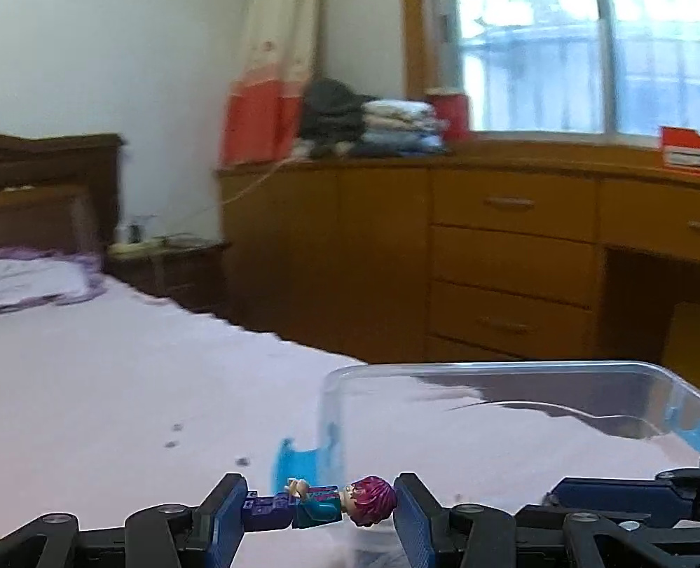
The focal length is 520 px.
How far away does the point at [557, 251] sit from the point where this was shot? 1253 mm.
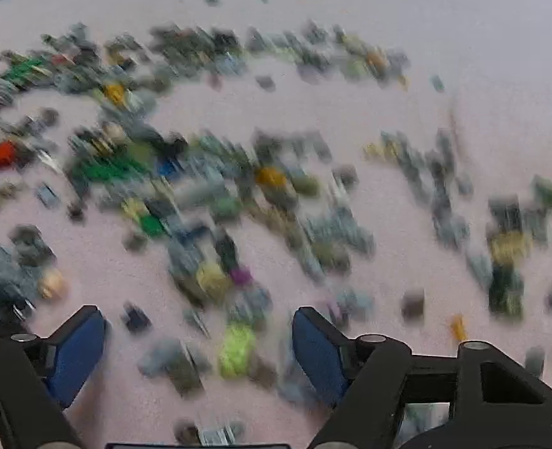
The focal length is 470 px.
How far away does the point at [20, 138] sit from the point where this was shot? 263 mm.
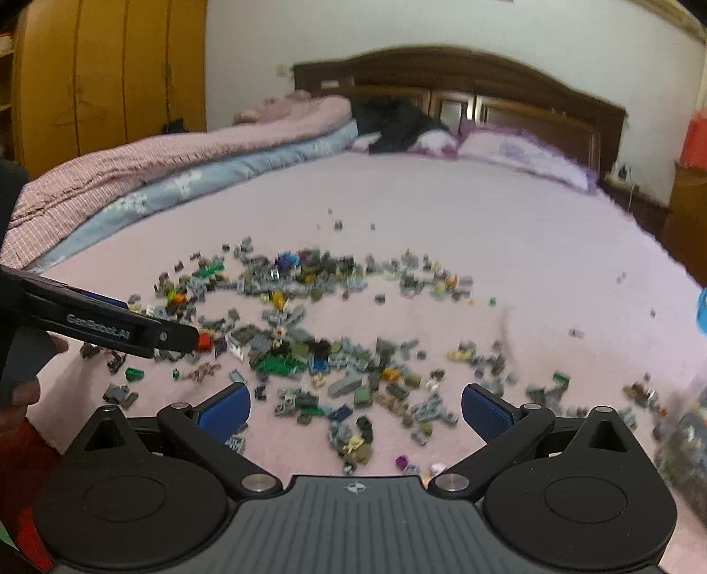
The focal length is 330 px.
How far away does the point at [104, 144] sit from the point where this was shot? 1478 mm.
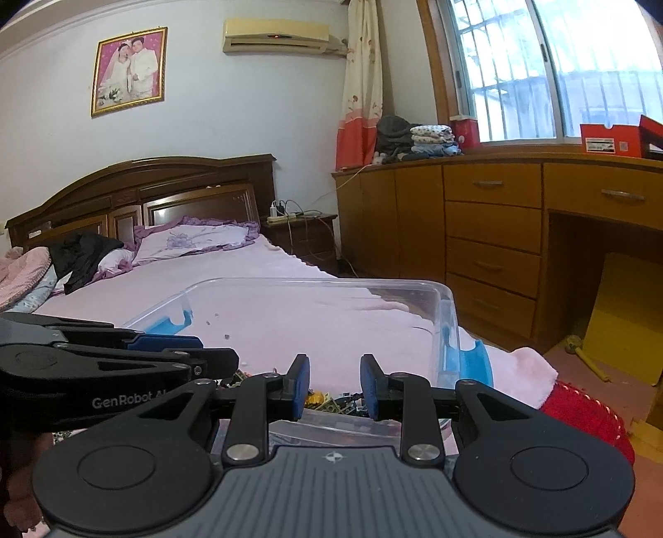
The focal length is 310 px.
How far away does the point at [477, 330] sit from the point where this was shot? 1277 mm.
